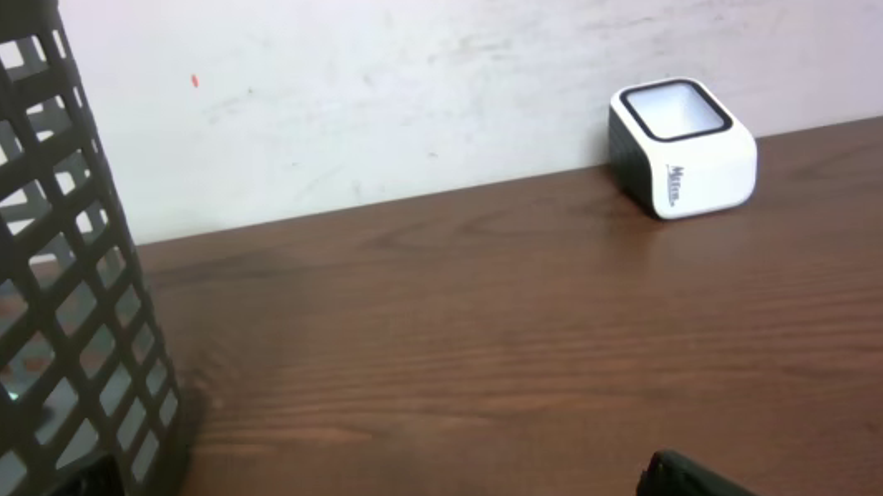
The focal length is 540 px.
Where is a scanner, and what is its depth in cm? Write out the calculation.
Pixel: (682, 150)
Endpoints: (607, 161), (752, 134)
Span in the image = sqrt((752 - 607)^2 + (161 - 134)^2) = 147 px
Actual span: about 12.6 cm
Depth = focal length * actual span / span in the image = 540 * 12.6 / 147 = 46.3 cm
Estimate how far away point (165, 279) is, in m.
0.551
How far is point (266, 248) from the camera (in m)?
0.571
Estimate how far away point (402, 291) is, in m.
0.449
